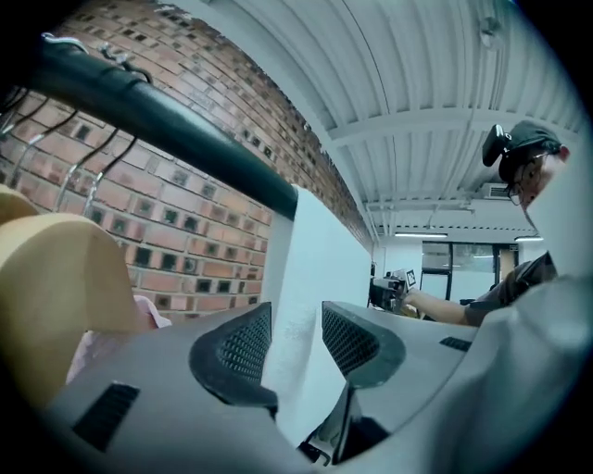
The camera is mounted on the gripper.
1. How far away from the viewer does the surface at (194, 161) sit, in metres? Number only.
0.055
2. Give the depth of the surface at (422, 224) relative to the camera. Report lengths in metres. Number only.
2.899
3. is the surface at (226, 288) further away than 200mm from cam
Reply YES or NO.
YES
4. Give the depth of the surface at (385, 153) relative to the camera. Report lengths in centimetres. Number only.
140.3
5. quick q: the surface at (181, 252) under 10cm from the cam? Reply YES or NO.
NO
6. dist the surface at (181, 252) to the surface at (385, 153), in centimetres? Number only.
208.3
